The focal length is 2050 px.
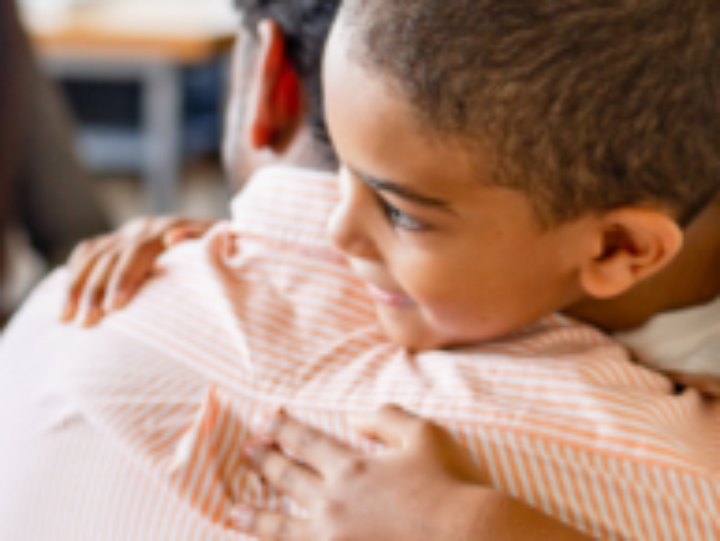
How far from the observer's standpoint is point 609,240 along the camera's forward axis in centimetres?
80

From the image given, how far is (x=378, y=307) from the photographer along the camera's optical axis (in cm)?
85

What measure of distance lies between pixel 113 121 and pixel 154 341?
9.49 feet

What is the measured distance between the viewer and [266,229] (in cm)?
90

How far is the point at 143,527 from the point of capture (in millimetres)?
827

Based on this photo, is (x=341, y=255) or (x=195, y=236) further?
(x=195, y=236)

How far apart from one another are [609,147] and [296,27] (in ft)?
0.75

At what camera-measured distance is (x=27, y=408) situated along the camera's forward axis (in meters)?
0.90

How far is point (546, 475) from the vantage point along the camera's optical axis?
0.77 metres

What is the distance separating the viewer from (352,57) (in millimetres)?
767

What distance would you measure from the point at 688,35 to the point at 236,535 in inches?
10.0

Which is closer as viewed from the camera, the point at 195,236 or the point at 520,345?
the point at 520,345

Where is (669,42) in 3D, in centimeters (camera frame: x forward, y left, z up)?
(74, -11, 8)

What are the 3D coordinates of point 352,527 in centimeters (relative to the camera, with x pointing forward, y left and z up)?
(75, 0, -9)

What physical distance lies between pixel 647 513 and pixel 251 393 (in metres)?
0.17

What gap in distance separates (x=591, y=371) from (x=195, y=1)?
309cm

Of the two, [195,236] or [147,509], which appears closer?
[147,509]

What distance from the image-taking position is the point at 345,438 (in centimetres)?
80

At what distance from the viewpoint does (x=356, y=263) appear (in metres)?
0.82

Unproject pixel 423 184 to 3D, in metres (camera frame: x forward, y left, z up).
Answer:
(0.77, -0.02, 0.03)

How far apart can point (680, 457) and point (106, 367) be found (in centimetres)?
25
